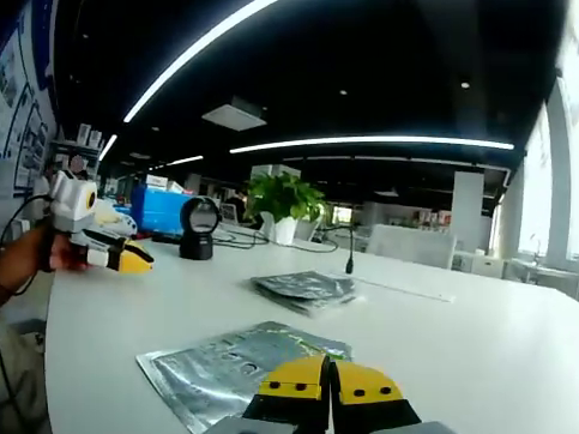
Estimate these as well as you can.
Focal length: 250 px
Prompt: What is the distance between the stand located at (198, 229) and point (149, 203), measured point to point (inches)? No need to be exact.
Response: 15

Prompt: Please report the distance between the lens and the flat silvery foil sheet packet located at (234, 369). Give it in inches. No need to be exact.
Response: 6

Prompt: Looking at this photo, what's the depth of the stand located at (198, 229) (inches)? No need to be exact.
Response: 21

Prompt: What's the straight distance from point (403, 130) over to the flat silvery foil sheet packet located at (234, 369) (inches)? No need to be exact.
Response: 164

Prompt: Relative to the camera, is point (149, 203) farther off than the white bench located at (518, 360)? (yes/no)
Response: yes

Prompt: From this vantage point, how far off is point (152, 321) (inches)? No need to be exact.
Response: 8

Prompt: Is point (295, 245) more remote from the camera than point (403, 130)? (yes/no)
Response: no

